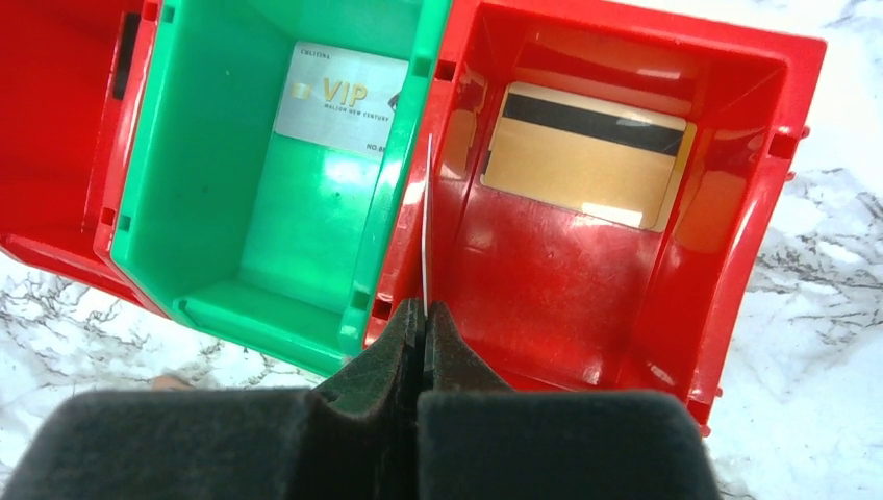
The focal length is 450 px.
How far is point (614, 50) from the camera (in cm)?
16.5
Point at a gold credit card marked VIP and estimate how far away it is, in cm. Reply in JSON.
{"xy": [586, 155], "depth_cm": 22.4}
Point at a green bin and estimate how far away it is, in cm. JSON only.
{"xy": [261, 197], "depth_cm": 26.2}
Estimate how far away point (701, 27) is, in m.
0.144
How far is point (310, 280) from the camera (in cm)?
25.8
